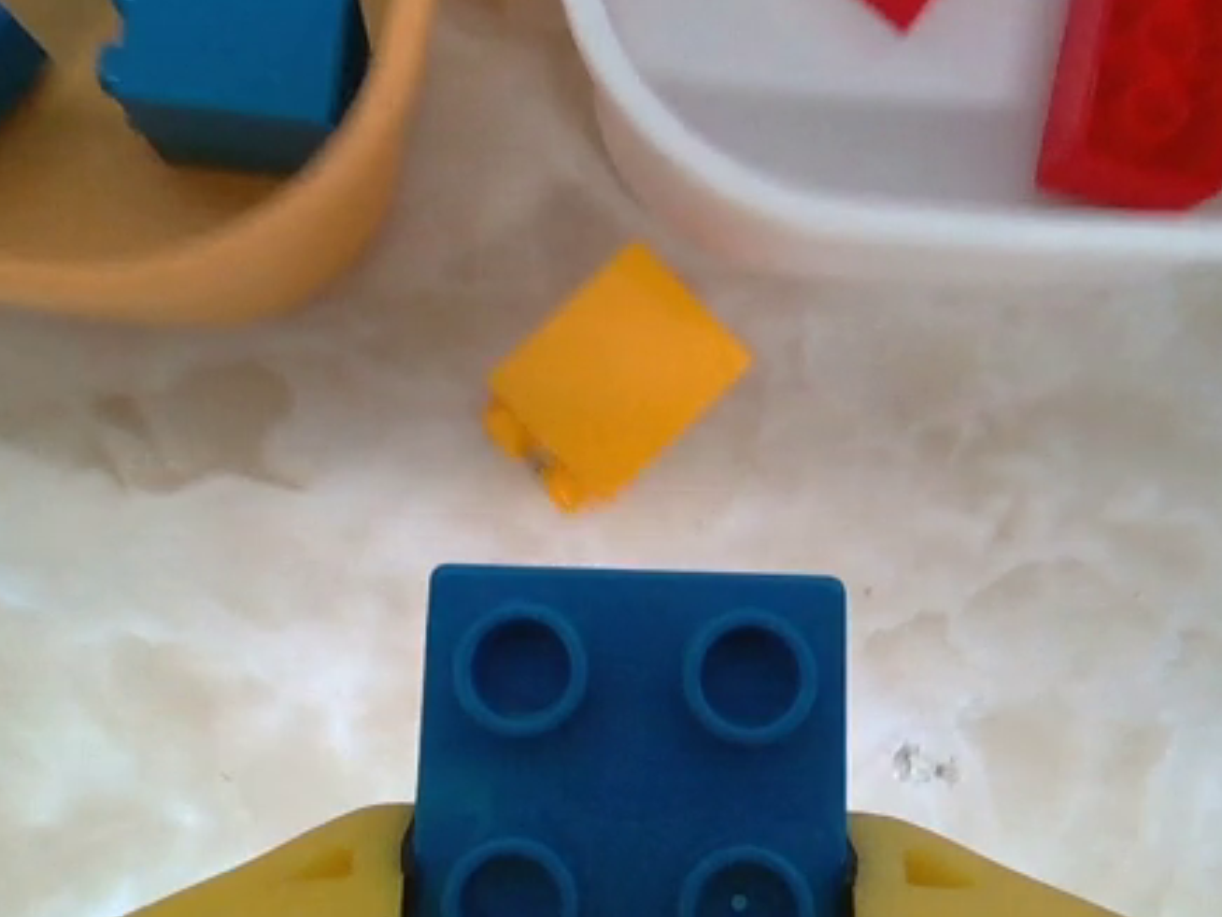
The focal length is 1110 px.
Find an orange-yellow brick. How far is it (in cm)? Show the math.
Location: (629, 363)
Edge pixels: (528, 458), (696, 301)
Size in the image = sqrt((696 - 528)^2 + (458 - 301)^2) = 230 px
Real size ≈ 4.2 cm
Depth = focal length * real size / size in the image = 1110 * 4.2 / 230 = 20.3 cm
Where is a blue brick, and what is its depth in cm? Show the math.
Location: (629, 845)
Edge pixels: (419, 784), (845, 797)
Size in the image = sqrt((845 - 419)^2 + (797 - 784)^2) = 426 px
Real size ≈ 3.1 cm
Depth = focal length * real size / size in the image = 1110 * 3.1 / 426 = 8.1 cm
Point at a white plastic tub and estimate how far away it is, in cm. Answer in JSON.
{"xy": [802, 138], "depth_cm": 23.6}
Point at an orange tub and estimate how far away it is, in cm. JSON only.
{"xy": [68, 217], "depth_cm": 22.0}
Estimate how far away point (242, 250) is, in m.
0.161
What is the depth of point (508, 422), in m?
0.205
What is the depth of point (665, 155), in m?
0.169
